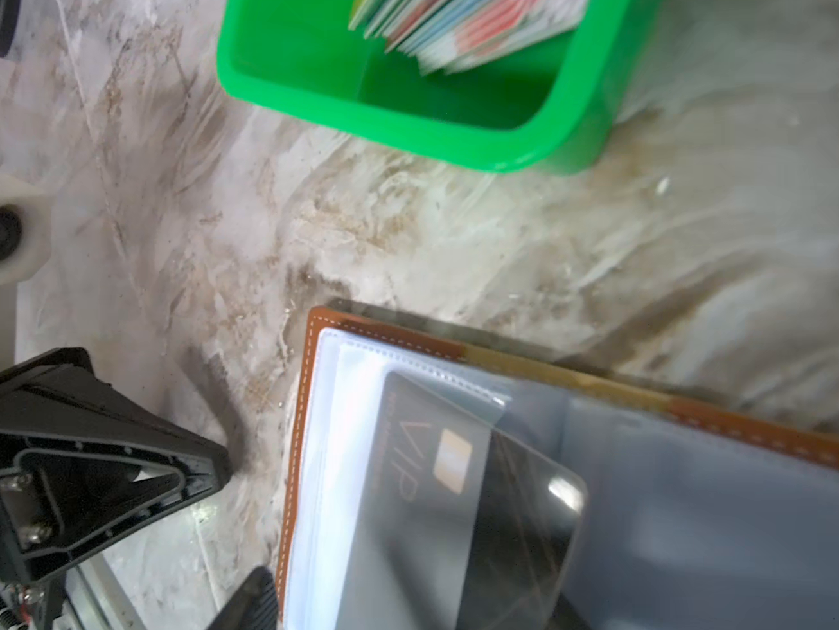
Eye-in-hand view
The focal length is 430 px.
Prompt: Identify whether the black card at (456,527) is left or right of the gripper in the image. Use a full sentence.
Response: The lateral correction needed for the black card at (456,527) is to the right.

